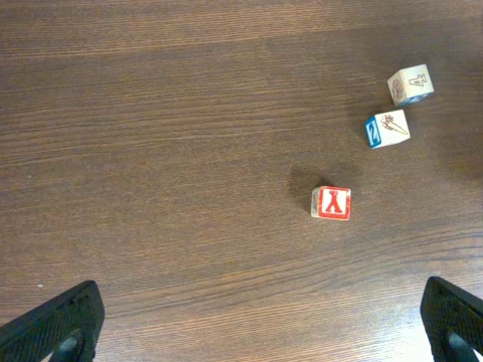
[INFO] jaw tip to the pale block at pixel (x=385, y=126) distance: 11 inches
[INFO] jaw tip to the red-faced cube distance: 9 inches
